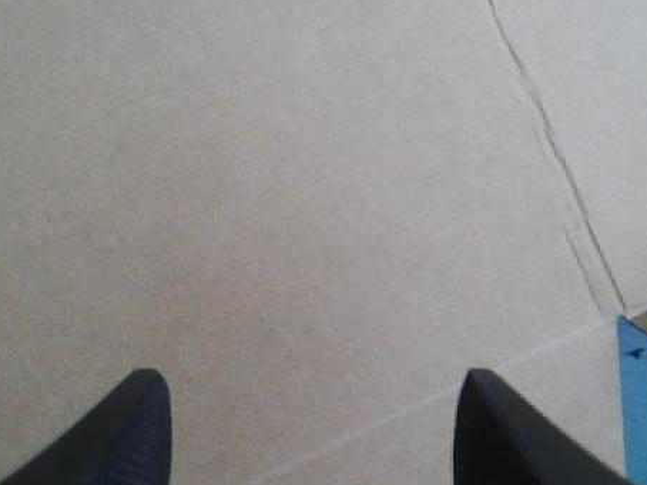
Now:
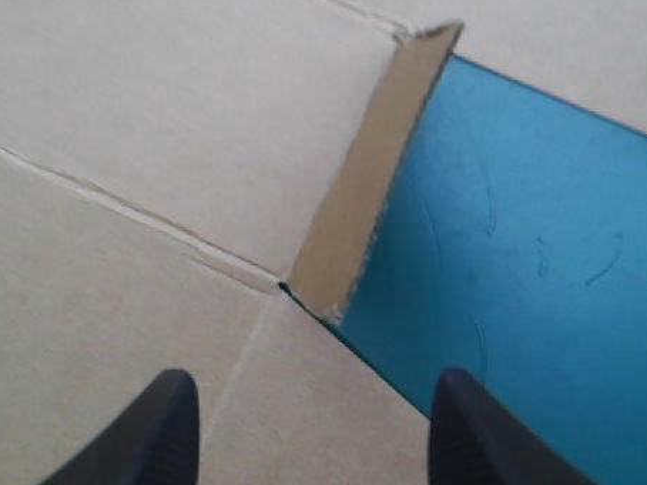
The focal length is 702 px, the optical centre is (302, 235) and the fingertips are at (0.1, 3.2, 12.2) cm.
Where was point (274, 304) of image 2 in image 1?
[599, 329]
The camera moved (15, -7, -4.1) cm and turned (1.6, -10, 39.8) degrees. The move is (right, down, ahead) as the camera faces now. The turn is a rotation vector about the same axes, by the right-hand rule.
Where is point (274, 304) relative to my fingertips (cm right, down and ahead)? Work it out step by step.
In image 1: (599, 329)
Lens distortion: small
Without the rotation = (599, 329) rotated by (-1.6, 10, -39.8) degrees = (744, 81)
Disparity in x = 744 - 274 = 470 px
Pixels from centre = 744 - 302 = 442 px
Depth = (focal length * move right - pixels from centre * move ahead) / disparity = (702 * 15 - 442 * (-4.1)) / 470 = (10530 - (-1812.2)) / 470 = 12342.2 / 470 = 26.3 cm
Right of the camera = (x - centre x) * depth / focal length = (274 - 302) * 26.3 / 702 = -1.0 cm
Down from the camera = (y - centre y) * depth / focal length = (304 - 235) * 26.3 / 702 = 2.6 cm
Offset = (right, down, depth) - fingertips = (-1.0, 2.6, 26.3) - (0.1, 3.2, 12.2) = (-1.1, -0.6, 14.1) cm
Between the fingers? no
